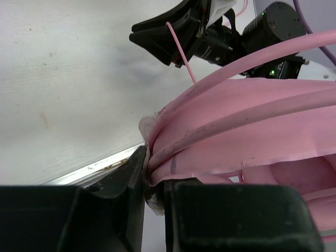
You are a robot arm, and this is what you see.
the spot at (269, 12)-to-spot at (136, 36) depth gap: 7.7 cm
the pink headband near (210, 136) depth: 9.2 cm
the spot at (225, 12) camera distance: 27.7 cm
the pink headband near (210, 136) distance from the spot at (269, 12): 24.5 cm
